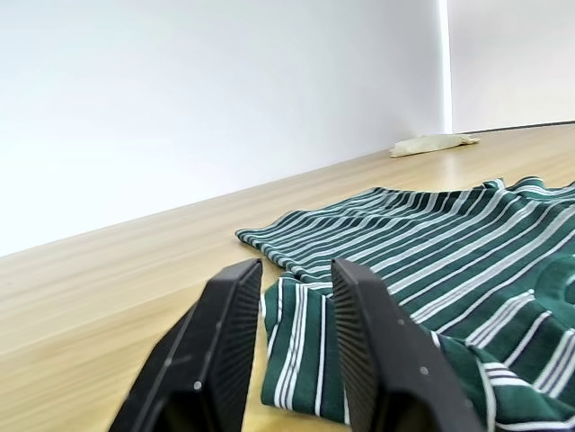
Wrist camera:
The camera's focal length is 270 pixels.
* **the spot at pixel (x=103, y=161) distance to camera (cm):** 60.5
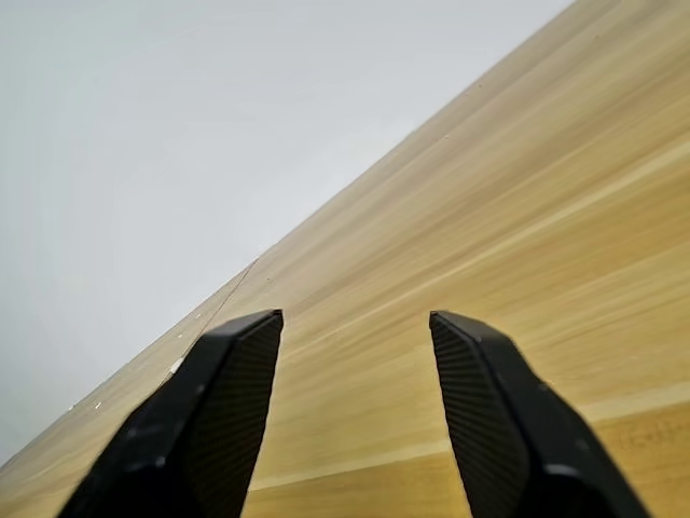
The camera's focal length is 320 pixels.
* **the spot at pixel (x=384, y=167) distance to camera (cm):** 54.4
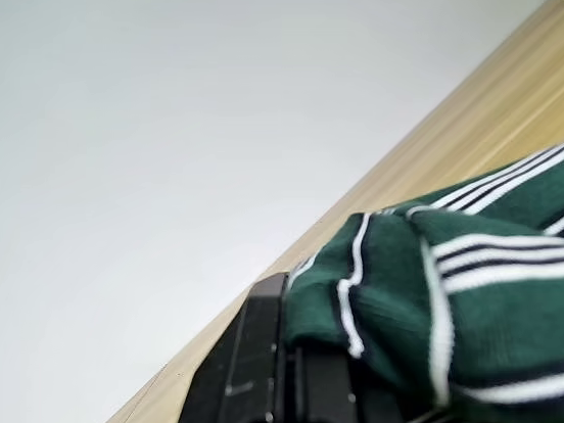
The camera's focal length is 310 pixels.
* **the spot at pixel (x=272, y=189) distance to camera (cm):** 64.8
